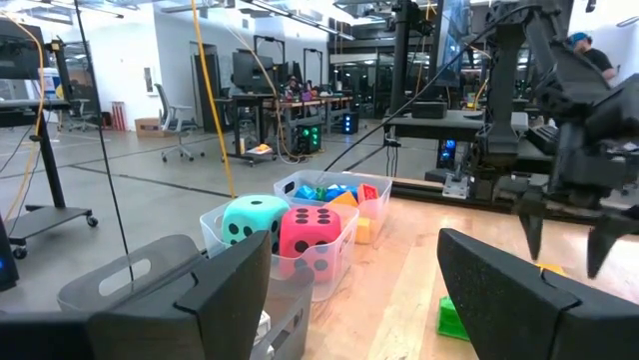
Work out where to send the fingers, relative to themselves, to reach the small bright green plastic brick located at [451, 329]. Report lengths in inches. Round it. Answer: Right 5 inches / down 8 inches / forward 7 inches
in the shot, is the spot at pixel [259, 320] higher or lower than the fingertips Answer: Lower
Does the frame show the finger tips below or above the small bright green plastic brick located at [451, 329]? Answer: Above
